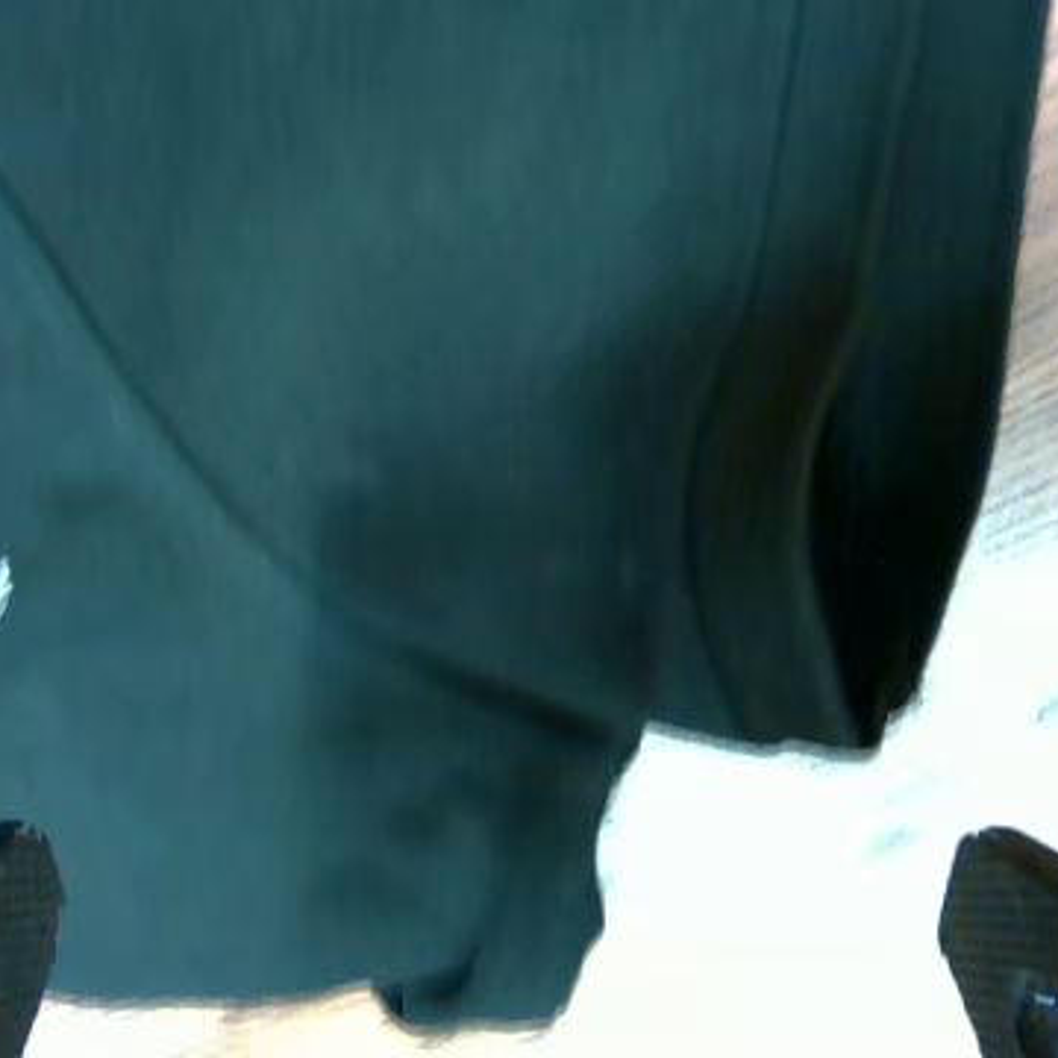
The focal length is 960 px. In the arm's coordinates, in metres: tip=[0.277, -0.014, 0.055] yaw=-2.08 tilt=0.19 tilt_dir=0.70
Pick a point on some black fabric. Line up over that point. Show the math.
Black fabric: at (421, 333)
Where the gripper would land: (570, 604)
Gap right in the image ≈ -0.025 m
Gap up in the image ≈ 0.042 m
Image right, in the arm's axes = (cos(yaw), sin(yaw)) = (cos(-2.08), sin(-2.08)) = (-0.487, -0.873)
Image up, in the arm's axes = (-sin(yaw), cos(yaw)) = (0.873, -0.487)
Move = gap right * image right + gap up * image up = -0.025 * (-0.487, -0.873) + 0.042 * (0.873, -0.487) = (0.049, 0.001) m
Target = tip + move = (0.277, -0.014) + (0.049, 0.001) = (0.326, -0.013) m
Distance to move = sqrt(0.049^2 + 0.001^2) = 0.049 m
Lined up already (within 0.02 m)? 0.049 >= 0.02, so no
